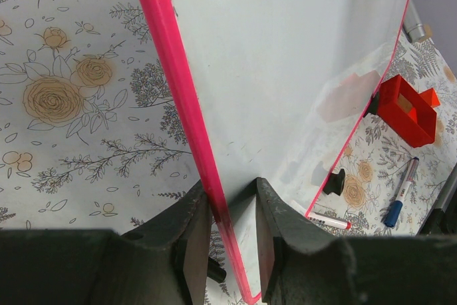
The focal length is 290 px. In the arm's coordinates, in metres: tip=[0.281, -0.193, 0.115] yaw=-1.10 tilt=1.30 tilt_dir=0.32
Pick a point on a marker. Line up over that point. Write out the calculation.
Marker: at (396, 204)
Where the gripper would land: (232, 184)
Gap right in the picture ≈ 0.295 m
Gap up in the picture ≈ 0.034 m, ignoring height (the point only appears below the landing spot because of the viewpoint)
Picture right, in the arm's axes = (cos(yaw), sin(yaw)) = (cos(-1.10), sin(-1.10)) = (0.454, -0.891)
Picture up, in the arm's axes = (-sin(yaw), cos(yaw)) = (0.891, 0.454)
Move = gap right · picture right + gap up · picture up = 0.295 · (0.454, -0.891) + 0.034 · (0.891, 0.454) = (0.164, -0.247) m
Target = tip + move = (0.281, -0.193) + (0.164, -0.247) = (0.445, -0.440) m
Distance to move = √(0.164² + (-0.247)²) = 0.296 m
Already lined up (within 0.02 m)? 0.296 ≥ 0.02, so no
